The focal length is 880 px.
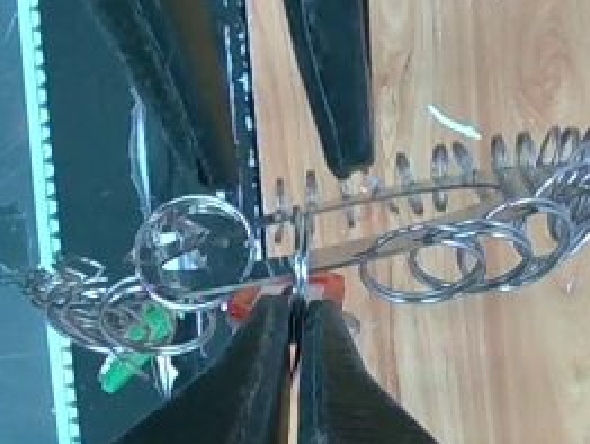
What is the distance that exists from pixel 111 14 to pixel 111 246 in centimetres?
41.7

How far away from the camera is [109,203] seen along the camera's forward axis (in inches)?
20.00

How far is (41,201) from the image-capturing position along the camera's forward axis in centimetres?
51.2

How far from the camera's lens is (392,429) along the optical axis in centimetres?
9.0

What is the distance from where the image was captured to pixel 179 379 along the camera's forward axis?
1.668 feet

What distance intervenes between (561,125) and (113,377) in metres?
0.285

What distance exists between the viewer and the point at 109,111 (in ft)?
1.654

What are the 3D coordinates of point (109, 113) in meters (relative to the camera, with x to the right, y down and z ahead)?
(-0.105, -0.062, 0.504)

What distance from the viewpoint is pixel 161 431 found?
0.090 m

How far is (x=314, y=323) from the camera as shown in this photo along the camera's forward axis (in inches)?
5.16

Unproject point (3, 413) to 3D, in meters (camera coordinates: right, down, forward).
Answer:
(-0.171, 0.113, 0.525)

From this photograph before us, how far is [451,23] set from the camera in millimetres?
482

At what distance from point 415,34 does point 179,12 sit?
0.391m

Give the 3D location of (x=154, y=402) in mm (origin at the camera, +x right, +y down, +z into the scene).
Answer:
(-81, 104, 512)

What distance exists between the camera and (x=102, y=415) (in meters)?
0.516
